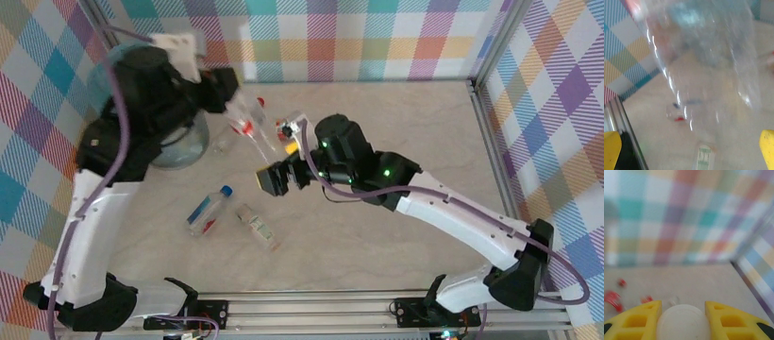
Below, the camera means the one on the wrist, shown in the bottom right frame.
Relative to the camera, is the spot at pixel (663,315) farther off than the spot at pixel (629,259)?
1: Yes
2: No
2: No
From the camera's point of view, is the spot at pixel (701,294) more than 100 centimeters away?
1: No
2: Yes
1: No
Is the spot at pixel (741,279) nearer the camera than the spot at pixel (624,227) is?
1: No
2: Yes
1: No
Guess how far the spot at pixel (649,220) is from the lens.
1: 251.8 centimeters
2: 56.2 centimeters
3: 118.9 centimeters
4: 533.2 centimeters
2: 56.2 centimeters
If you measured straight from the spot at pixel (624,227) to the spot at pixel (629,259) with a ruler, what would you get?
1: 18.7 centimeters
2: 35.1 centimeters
1: 18.7 centimeters
